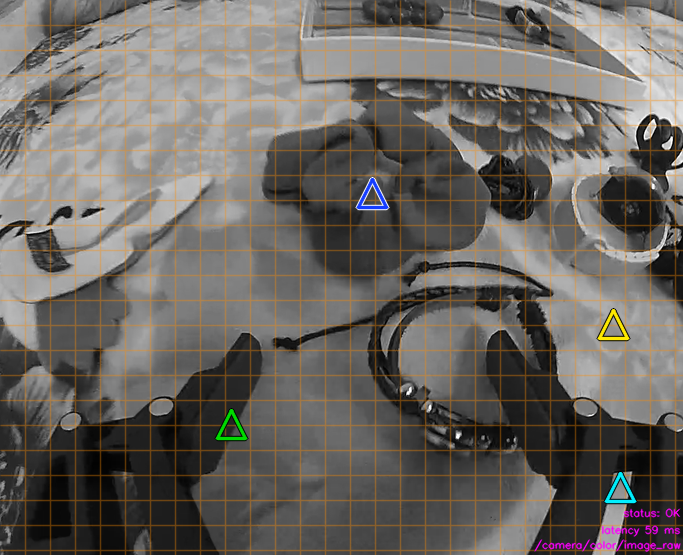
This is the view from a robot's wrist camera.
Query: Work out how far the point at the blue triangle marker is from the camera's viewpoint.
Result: Roughly 13.3 centimetres.
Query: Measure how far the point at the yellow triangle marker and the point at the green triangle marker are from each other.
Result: Roughly 15.2 centimetres.
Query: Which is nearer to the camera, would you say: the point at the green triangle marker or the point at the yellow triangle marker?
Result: The point at the green triangle marker.
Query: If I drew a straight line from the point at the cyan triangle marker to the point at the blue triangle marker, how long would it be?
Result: Roughly 15.2 centimetres.
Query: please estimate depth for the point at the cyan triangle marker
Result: Roughly 7.7 centimetres.
